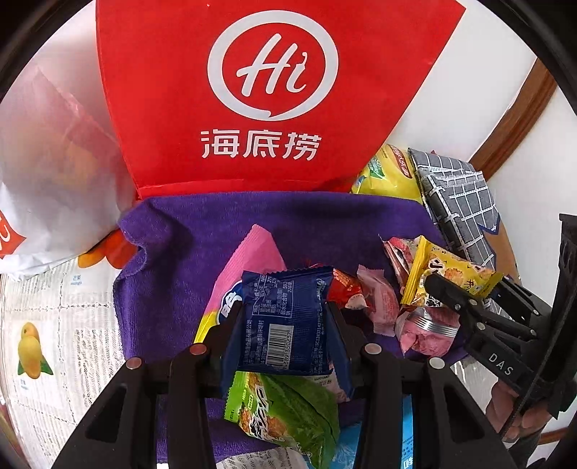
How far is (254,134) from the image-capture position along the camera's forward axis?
14.8 cm

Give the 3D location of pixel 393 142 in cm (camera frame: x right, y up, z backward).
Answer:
(18.7, 18.6, -31.6)

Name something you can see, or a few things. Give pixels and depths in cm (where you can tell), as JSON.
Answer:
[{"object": "red paper bag", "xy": [252, 90], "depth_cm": 11.6}, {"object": "purple cloth", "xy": [202, 231], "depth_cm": 20.1}, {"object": "dark blue snack packet", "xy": [287, 325], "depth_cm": 10.6}, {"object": "white plastic bag", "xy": [47, 173]}, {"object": "green packet", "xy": [285, 408], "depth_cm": 9.4}, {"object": "pink packet", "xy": [249, 253], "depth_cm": 14.9}]

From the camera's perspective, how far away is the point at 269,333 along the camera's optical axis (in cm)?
10.5

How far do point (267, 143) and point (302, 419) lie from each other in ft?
0.61

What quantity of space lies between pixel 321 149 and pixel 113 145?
0.20 m

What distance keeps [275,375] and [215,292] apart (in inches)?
2.84

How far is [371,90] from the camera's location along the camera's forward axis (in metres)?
0.12

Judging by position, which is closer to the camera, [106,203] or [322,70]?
[322,70]

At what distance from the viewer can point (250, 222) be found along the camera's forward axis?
21.3cm

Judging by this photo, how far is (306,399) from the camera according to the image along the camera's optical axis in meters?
0.10

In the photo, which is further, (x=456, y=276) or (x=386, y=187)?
(x=386, y=187)

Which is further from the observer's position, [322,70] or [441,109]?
[441,109]

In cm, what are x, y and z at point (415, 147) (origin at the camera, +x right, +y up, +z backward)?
(24.9, 19.6, -33.2)

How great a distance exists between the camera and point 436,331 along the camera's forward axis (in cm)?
14.7

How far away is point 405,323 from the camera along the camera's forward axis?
0.17 metres

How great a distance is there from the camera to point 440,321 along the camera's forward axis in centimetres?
14.9

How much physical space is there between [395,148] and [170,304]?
0.36 m
